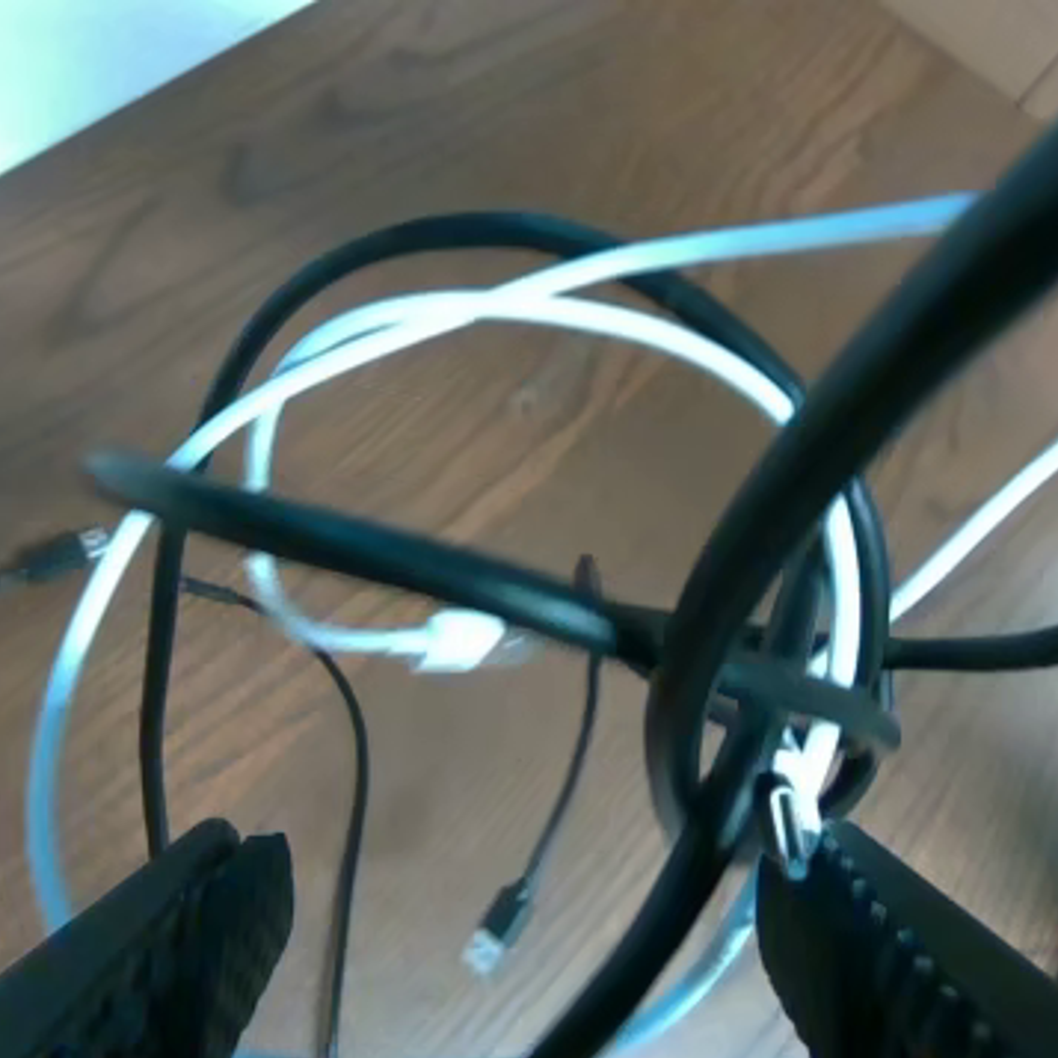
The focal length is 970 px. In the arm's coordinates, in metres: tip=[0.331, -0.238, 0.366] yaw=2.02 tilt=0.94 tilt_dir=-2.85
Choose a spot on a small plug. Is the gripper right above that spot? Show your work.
Small plug: pixel (511, 905)
Going straight down, the gripper lands at: (336, 986)
Offset right in the picture ≈ 0.077 m
Offset up in the picture ≈ 0.036 m
Picture right, in the arm's axes = (cos(yaw), sin(yaw)) = (cos(2.02), sin(2.02)) = (-0.434, 0.901)
Picture up, in the arm's axes = (-sin(yaw), cos(yaw)) = (-0.901, -0.434)
Move = offset right × picture right + offset up × picture up = 0.077 × (-0.434, 0.901) + 0.036 × (-0.901, -0.434) = (-0.066, 0.054) m
Target = tip + move = (0.331, -0.238) + (-0.066, 0.054) = (0.265, -0.184) m
Distance to move = √((-0.066)² + 0.054²) = 0.085 m
Lined up (within 0.02 m)? 0.085 ≥ 0.02, so no
